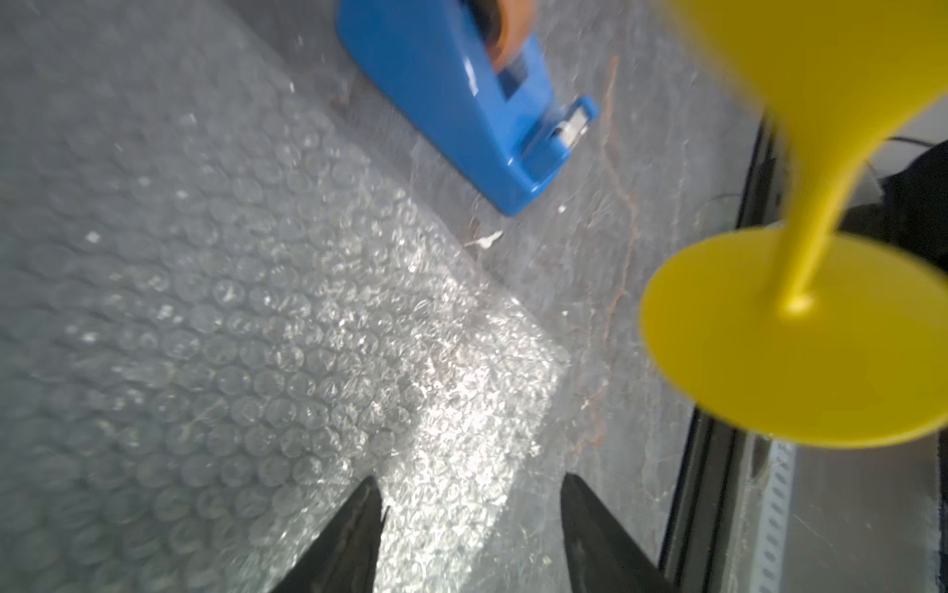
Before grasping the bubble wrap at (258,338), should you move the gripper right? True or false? False
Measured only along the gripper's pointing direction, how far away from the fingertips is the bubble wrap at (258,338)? 3.9 centimetres ahead.
